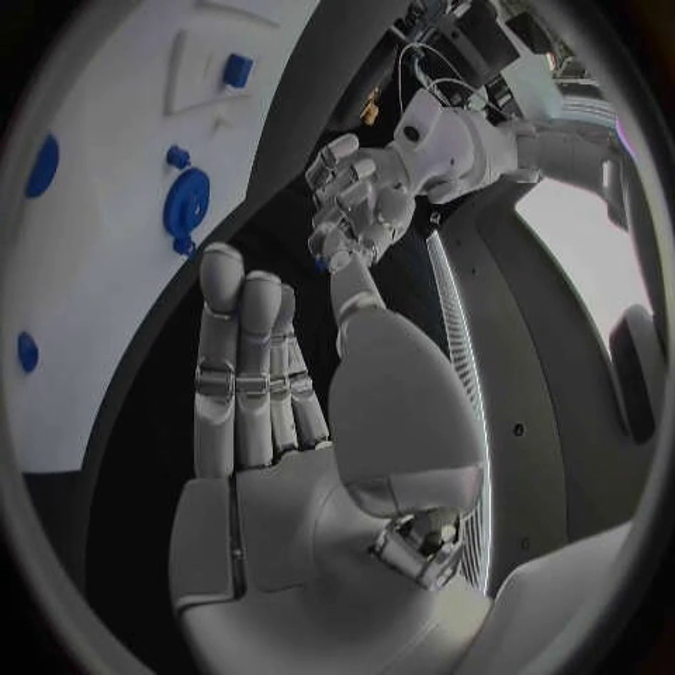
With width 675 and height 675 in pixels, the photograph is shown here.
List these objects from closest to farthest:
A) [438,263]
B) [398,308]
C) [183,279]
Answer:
[183,279] → [398,308] → [438,263]

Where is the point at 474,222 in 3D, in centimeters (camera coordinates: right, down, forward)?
(179.4, -115.5, 182.2)

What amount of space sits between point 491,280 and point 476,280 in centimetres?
20.0

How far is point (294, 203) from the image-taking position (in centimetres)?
109.3

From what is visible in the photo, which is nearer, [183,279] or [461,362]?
[183,279]

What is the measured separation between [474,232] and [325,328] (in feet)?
7.287

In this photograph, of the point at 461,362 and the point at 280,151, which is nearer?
the point at 280,151

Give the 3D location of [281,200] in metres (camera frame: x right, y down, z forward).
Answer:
(-0.313, -0.678, 1.031)

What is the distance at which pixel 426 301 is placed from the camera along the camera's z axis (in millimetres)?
1872

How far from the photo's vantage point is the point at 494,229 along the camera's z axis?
5.028 ft

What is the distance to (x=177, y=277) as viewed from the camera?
20.7 cm

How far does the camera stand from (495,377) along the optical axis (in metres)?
1.238

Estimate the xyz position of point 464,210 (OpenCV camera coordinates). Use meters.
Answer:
(1.832, -1.408, 2.016)

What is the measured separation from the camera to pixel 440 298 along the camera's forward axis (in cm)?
212.6

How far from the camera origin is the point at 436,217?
2.360 m

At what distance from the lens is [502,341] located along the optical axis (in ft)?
4.119

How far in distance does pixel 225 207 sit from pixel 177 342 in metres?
0.436

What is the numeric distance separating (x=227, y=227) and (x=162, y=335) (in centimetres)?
40.4

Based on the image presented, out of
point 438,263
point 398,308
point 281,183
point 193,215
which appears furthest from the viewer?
point 438,263

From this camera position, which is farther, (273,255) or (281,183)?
(273,255)

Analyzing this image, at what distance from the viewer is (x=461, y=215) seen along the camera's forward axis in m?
2.046

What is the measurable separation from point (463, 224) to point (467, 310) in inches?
42.20

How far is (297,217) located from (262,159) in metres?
0.875
